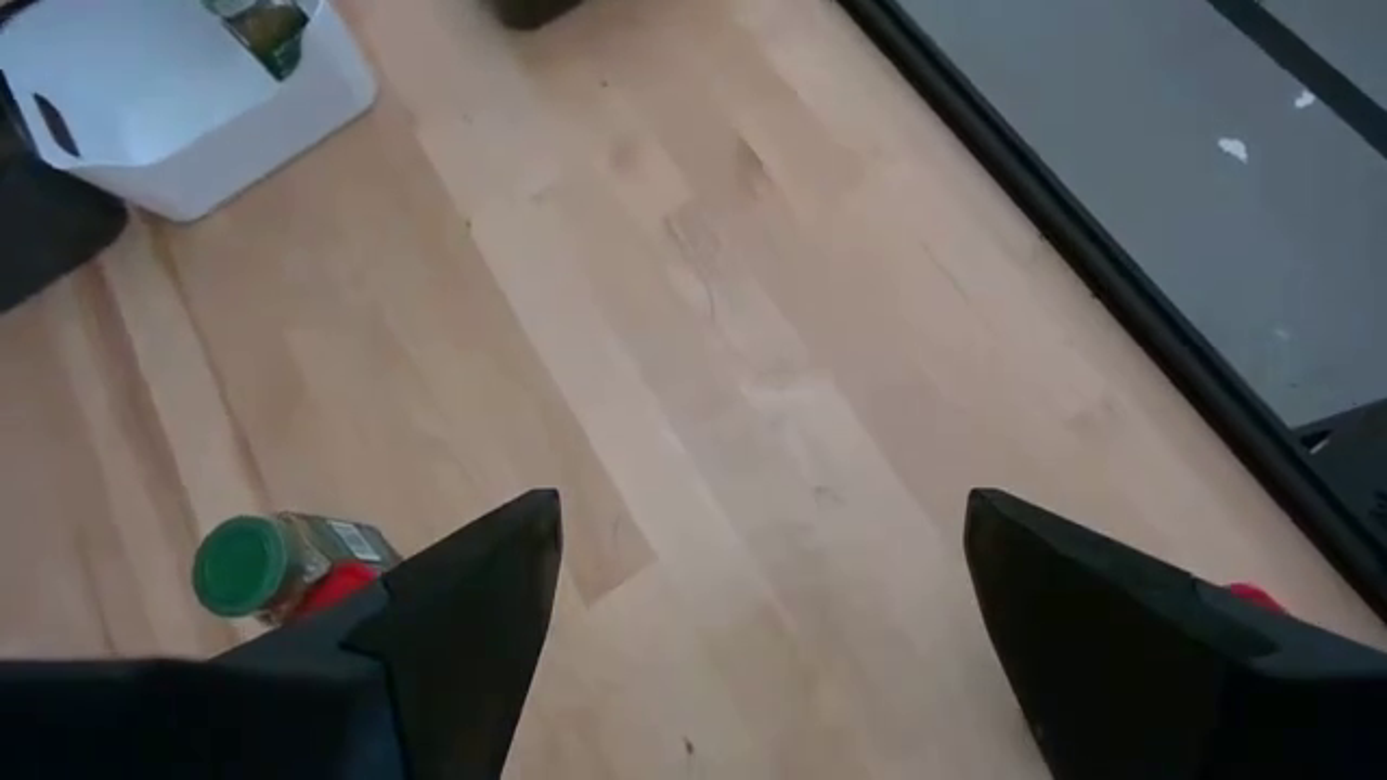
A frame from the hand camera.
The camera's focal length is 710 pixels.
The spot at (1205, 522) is 0.0 cm above the table.
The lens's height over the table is 40.1 cm.
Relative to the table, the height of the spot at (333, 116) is 1.7 cm.
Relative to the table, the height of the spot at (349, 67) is 3.4 cm.
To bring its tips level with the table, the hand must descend 29.1 cm.
